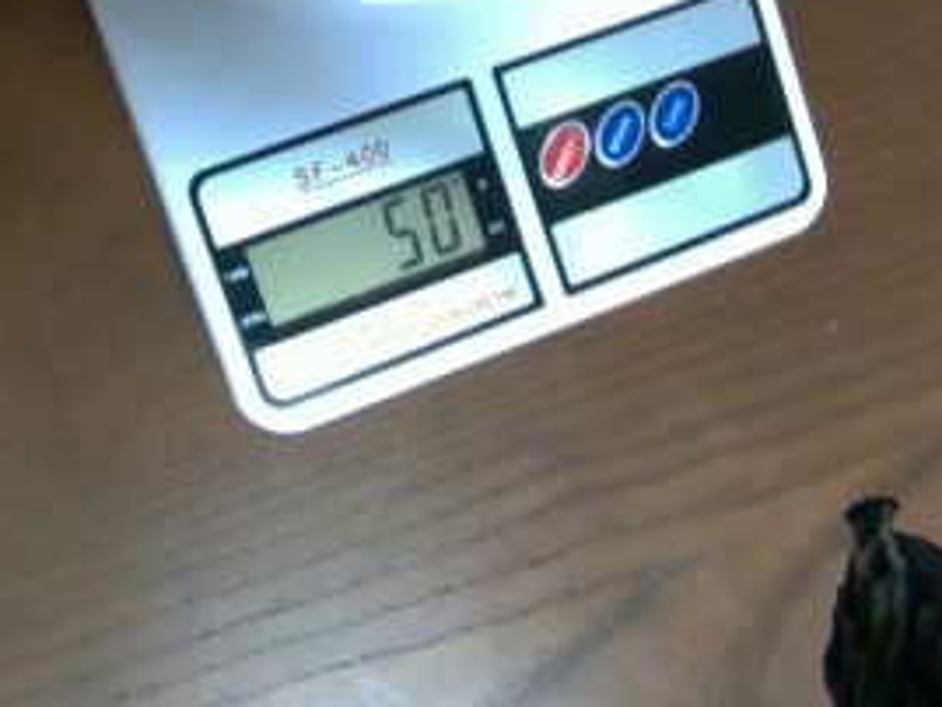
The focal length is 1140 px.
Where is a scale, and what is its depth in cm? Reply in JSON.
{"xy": [456, 71], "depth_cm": 25.8}
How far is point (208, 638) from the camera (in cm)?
26.0
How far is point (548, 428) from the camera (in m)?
0.277
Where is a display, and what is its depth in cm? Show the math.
Pixel: (404, 232)
Endpoints: (260, 286), (474, 208)
Apparent size = √((474 - 260)² + (286 - 208)²) = 228 px
True size ≈ 5.1 cm
Depth = focal length · true size / apparent size = 1140 · 5.1 / 228 = 25.5 cm
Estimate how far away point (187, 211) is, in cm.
24.7
